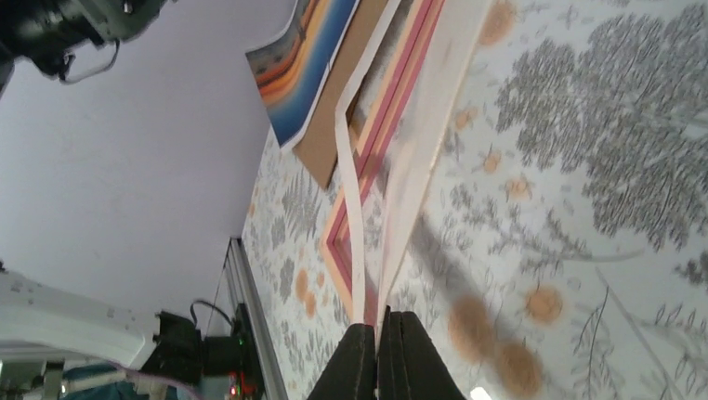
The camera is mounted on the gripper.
Order pixel (236,99) and pixel (575,128) by distance to the camera: which is closest?
A. pixel (236,99) B. pixel (575,128)
B
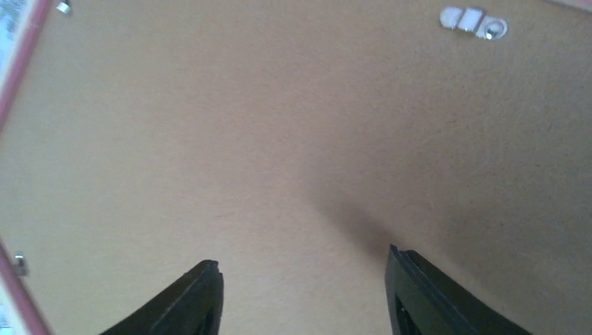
Order pixel (304,289) and pixel (72,65) by distance to the camera: which is closest?
A. pixel (304,289) B. pixel (72,65)
A
